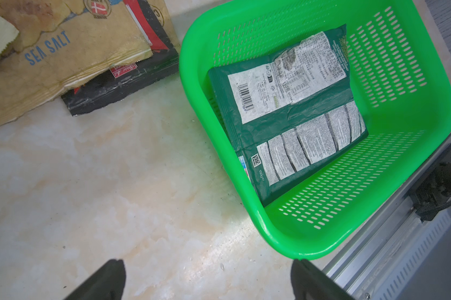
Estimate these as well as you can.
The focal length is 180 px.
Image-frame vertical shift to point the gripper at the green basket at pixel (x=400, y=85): Up
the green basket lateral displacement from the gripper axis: Right by 32.4 centimeters
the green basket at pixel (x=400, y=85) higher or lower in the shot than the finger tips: Higher
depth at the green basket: 29.6 centimeters
